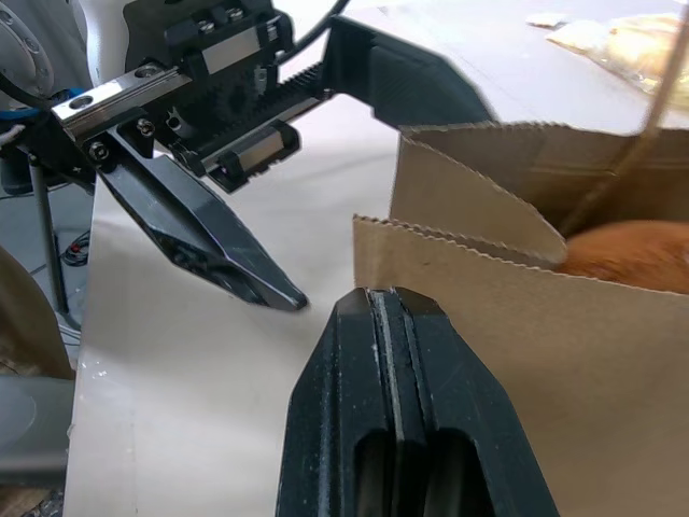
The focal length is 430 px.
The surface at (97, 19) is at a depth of 0.138 metres.
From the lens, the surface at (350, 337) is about 0.069 metres away.
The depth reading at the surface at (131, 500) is 0.172 metres.
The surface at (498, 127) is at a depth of 0.115 metres.
